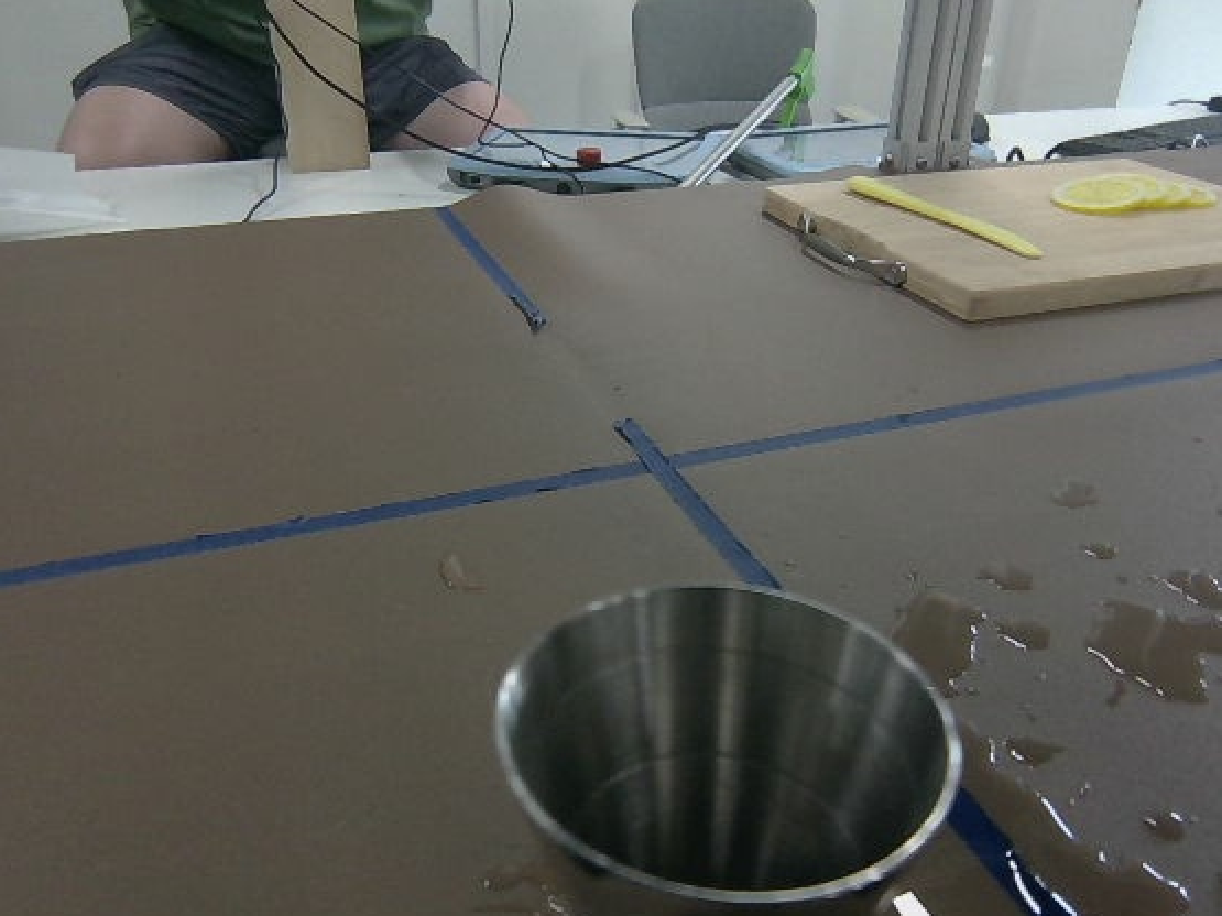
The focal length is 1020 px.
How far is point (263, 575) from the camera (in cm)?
33.1
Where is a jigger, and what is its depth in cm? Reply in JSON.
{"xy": [732, 762], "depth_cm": 14.9}
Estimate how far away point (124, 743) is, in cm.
26.6
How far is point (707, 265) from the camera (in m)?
0.612
